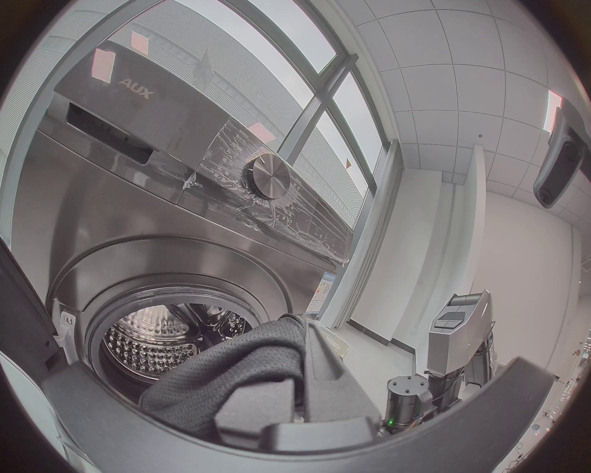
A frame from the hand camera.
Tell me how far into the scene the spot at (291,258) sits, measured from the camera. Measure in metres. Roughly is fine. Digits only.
0.27
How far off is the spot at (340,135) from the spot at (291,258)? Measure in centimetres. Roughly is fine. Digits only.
159
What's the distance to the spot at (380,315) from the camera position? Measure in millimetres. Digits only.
1928
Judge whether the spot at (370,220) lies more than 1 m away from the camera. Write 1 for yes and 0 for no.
1
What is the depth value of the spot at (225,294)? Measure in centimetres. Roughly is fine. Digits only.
21
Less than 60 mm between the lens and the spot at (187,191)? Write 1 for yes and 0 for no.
0
